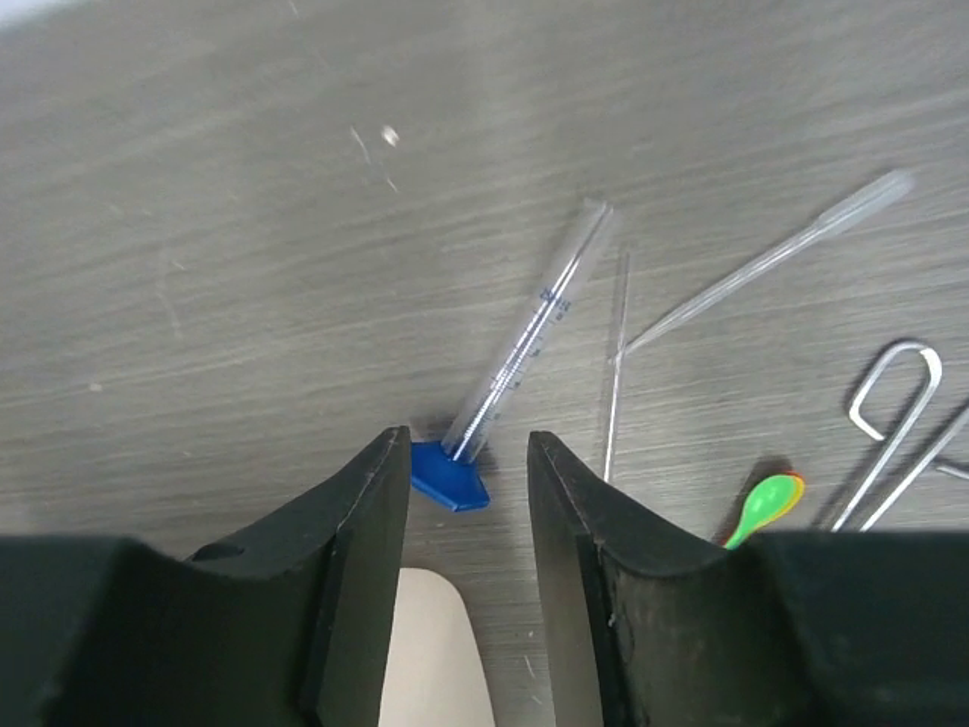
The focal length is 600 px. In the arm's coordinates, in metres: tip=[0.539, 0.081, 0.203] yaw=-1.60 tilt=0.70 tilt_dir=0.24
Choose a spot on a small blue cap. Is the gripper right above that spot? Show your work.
Small blue cap: at (451, 483)
Where the gripper would land: (543, 337)
Gap right in the image ≈ -0.042 m
Gap up in the image ≈ -0.074 m
Image right, in the arm's axes = (cos(yaw), sin(yaw)) = (cos(-1.60), sin(-1.60)) = (-0.029, -1.000)
Image up, in the arm's axes = (-sin(yaw), cos(yaw)) = (1.000, -0.029)
Move = gap right * image right + gap up * image up = -0.042 * (-0.029, -1.000) + (-0.074) * (1.000, -0.029) = (-0.073, 0.044) m
Goal = tip + move = (0.539, 0.081) + (-0.073, 0.044) = (0.466, 0.125) m
Length of the move = sqrt((-0.073)^2 + 0.044^2) = 0.085 m
Lined up (within 0.02 m)? 0.085 >= 0.02, so no
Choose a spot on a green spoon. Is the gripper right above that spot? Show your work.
Green spoon: at (775, 492)
Where the gripper would land: (543, 337)
Gap right in the image ≈ 0.123 m
Gap up in the image ≈ -0.076 m
Image right, in the arm's axes = (cos(yaw), sin(yaw)) = (cos(-1.60), sin(-1.60)) = (-0.029, -1.000)
Image up, in the arm's axes = (-sin(yaw), cos(yaw)) = (1.000, -0.029)
Move = gap right * image right + gap up * image up = 0.123 * (-0.029, -1.000) + (-0.076) * (1.000, -0.029) = (-0.080, -0.121) m
Goal = tip + move = (0.539, 0.081) + (-0.080, -0.121) = (0.459, -0.040) m
Length of the move = sqrt((-0.080)^2 + (-0.121)^2) = 0.145 m
Lined up (within 0.02 m)? 0.145 >= 0.02, so no
